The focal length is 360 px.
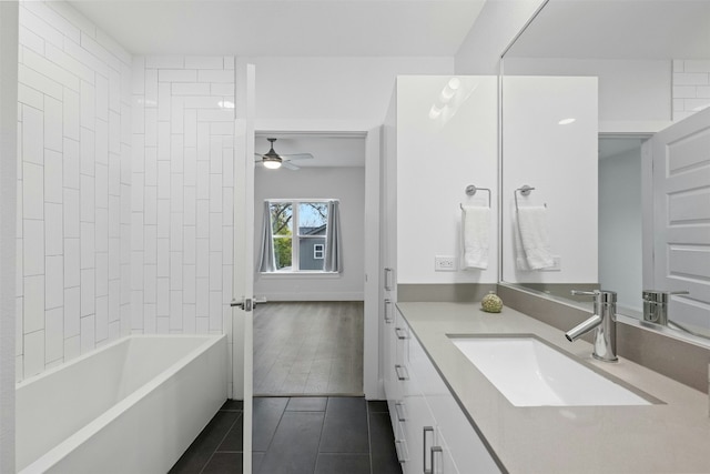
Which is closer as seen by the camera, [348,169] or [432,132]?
[432,132]

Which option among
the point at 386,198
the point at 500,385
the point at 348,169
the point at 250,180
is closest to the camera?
the point at 500,385

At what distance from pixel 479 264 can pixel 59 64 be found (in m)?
2.52

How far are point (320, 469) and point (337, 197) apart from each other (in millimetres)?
5360

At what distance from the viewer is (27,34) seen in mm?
1827

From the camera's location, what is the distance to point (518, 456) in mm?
567

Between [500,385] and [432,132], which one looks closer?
[500,385]

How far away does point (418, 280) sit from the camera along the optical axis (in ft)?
6.36

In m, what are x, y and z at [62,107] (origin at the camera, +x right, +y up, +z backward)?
(-1.63, 0.72, -2.03)

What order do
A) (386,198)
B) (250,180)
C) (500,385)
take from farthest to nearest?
1. (386,198)
2. (250,180)
3. (500,385)

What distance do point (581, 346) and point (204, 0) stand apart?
2481 millimetres

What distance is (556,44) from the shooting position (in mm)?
1429

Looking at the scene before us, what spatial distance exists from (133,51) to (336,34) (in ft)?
4.85

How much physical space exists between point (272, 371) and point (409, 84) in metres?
2.58

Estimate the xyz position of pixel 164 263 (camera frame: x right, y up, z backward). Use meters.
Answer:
(-1.40, -0.20, -2.68)

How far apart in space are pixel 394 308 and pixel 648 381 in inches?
48.0

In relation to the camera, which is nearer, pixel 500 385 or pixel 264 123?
pixel 500 385

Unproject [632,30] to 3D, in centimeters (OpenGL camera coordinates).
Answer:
(83, 62, -109)

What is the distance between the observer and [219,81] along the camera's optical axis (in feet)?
8.72

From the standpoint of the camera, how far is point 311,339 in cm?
431

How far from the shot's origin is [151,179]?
266 cm

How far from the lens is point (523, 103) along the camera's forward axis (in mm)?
1710

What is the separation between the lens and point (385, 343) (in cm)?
243
